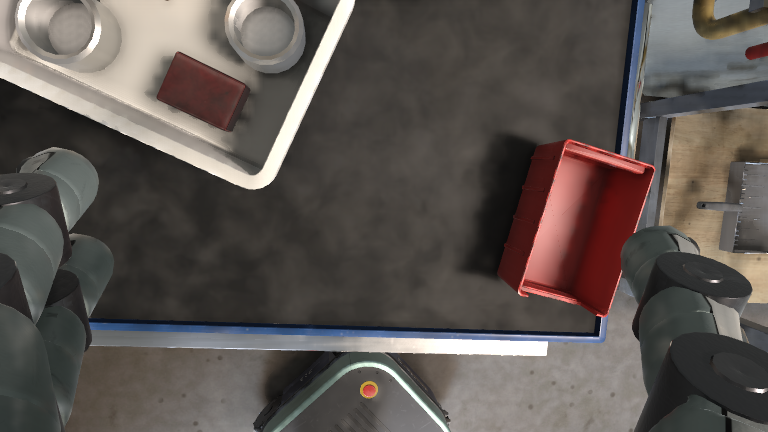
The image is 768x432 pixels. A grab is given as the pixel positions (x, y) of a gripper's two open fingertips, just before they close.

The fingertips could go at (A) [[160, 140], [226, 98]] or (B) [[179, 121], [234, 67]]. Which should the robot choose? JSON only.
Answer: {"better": "B", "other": "finger_hits_object"}

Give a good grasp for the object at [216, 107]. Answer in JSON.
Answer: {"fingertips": [[193, 128], [223, 62]]}

